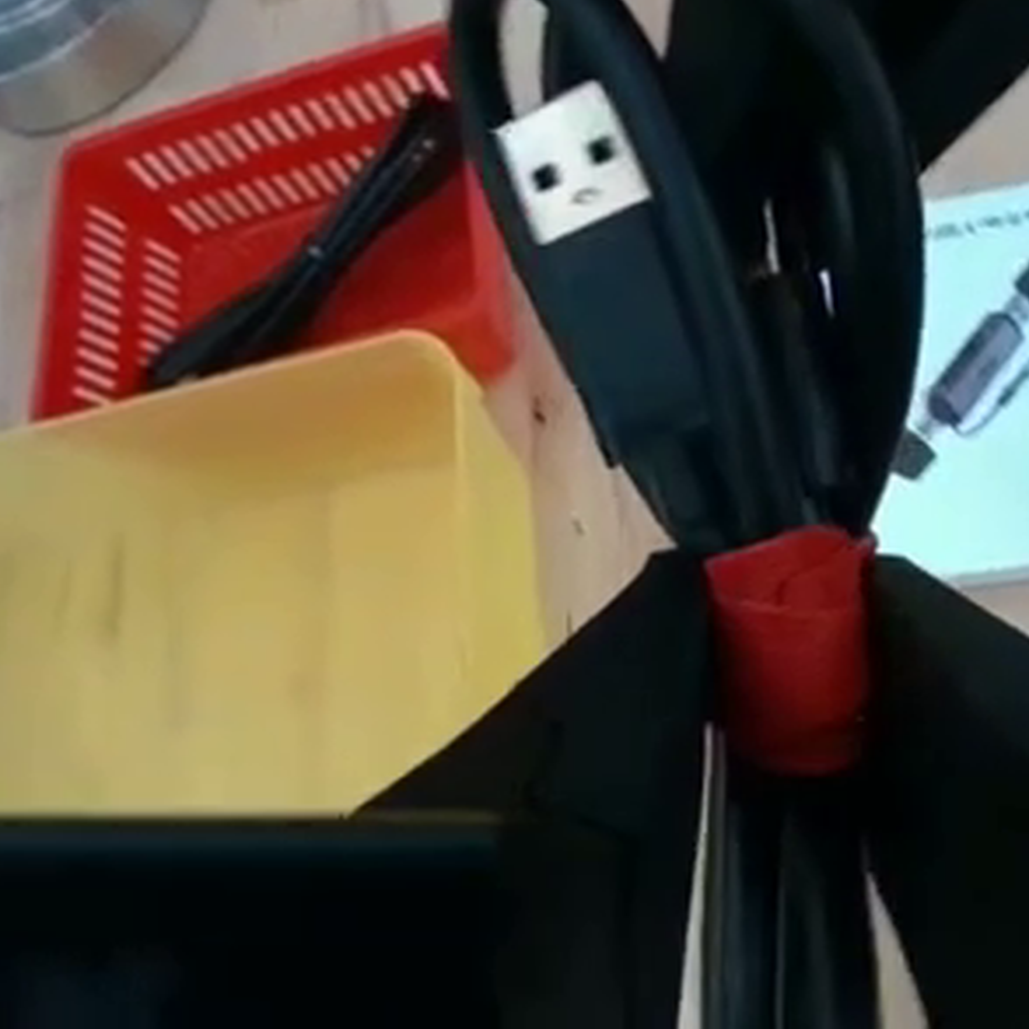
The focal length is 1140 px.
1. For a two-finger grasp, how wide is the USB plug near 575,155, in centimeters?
roughly 1.3 cm
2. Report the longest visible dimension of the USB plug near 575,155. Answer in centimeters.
roughly 3.2 cm
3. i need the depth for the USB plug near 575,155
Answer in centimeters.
roughly 10.1 cm
